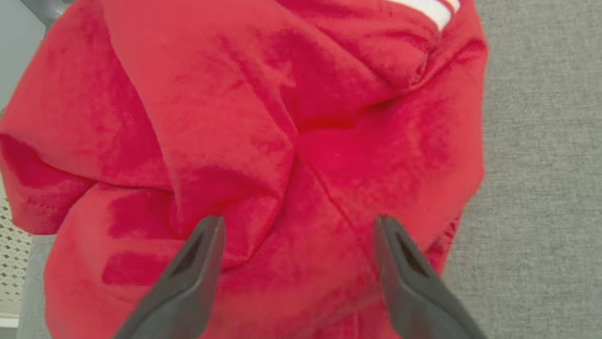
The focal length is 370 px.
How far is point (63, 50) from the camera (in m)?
0.135
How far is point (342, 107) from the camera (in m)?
0.141
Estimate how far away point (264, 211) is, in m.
0.124
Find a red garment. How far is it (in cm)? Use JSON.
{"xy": [249, 86], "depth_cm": 12.2}
